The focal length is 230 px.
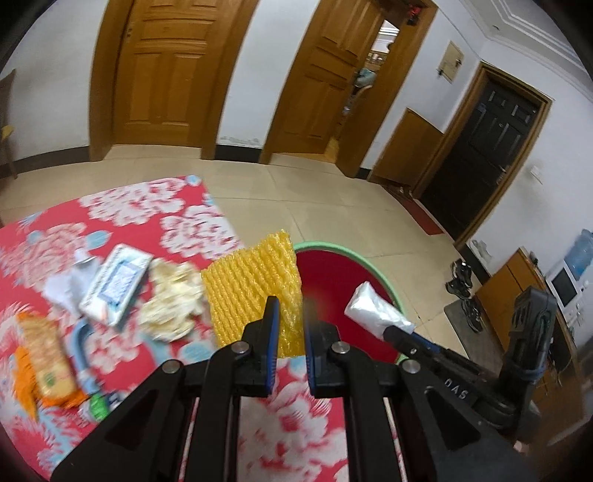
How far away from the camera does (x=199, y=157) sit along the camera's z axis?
1.490 m

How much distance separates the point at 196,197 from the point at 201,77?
1.486m

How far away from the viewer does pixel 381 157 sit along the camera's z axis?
2046 millimetres

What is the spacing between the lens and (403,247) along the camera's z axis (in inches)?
60.72

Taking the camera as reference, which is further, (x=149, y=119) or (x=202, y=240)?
(x=149, y=119)

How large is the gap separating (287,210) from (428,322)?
3.531 ft

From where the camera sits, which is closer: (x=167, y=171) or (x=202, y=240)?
(x=202, y=240)

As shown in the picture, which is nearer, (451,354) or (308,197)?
(451,354)

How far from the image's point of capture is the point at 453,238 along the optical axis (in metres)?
2.104

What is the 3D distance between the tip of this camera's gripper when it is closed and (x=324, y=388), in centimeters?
7.0

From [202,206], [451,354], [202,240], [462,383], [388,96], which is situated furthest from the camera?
[388,96]

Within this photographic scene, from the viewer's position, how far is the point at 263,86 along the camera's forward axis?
48.64 inches

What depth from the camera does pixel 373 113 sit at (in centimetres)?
172.8

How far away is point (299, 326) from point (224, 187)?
1350mm

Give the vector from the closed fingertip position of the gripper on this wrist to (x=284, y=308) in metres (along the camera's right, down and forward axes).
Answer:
(-0.005, -0.002, -0.015)

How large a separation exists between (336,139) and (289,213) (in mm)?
1684

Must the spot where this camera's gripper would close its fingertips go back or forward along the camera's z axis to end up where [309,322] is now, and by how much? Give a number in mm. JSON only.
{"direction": "back", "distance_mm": 36}

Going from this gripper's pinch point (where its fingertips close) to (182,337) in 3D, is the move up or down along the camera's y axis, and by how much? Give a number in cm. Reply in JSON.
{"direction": "down", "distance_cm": 5.1}

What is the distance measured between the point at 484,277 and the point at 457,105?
6.118 ft

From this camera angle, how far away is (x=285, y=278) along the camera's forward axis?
0.123 m

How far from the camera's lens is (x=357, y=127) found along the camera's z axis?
195.5 centimetres

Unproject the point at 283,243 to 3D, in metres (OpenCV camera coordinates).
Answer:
(-0.006, -0.001, 0.134)

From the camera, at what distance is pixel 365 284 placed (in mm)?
219

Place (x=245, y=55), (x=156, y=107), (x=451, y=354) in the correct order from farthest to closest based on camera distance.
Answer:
(x=156, y=107)
(x=245, y=55)
(x=451, y=354)

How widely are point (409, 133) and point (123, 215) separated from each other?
239.1cm

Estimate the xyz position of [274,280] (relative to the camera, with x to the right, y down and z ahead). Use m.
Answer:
(-0.010, 0.019, 0.125)

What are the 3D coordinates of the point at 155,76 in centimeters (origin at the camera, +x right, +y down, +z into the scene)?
(-98.5, -119.9, 105.2)
